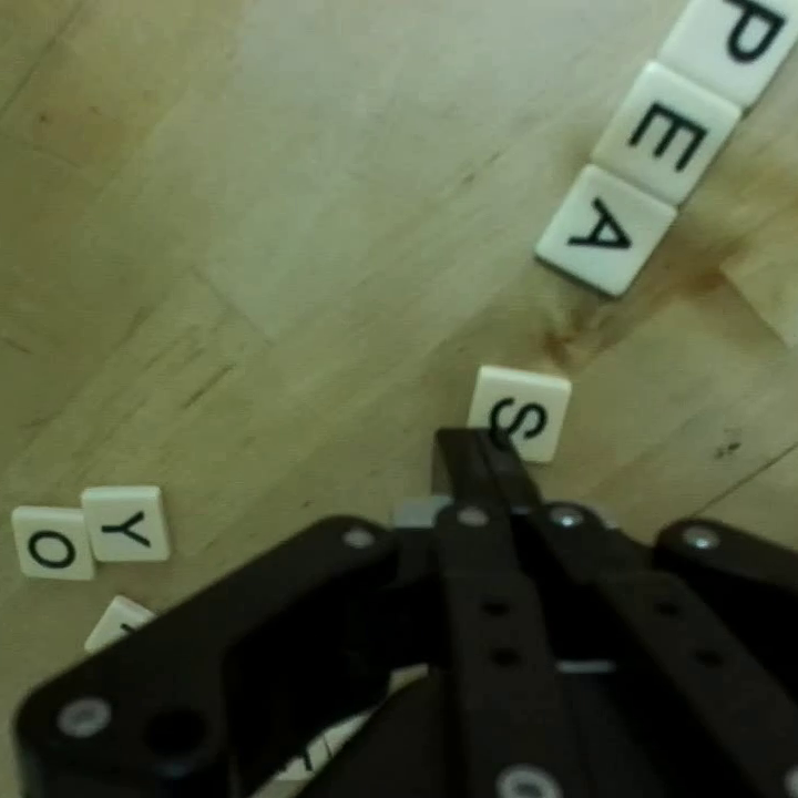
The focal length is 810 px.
The width across the tile at (612, 220) works out to 0.7 in.
Relative to the camera, the tile at (612, 220) sits at a depth of 5.9 in.
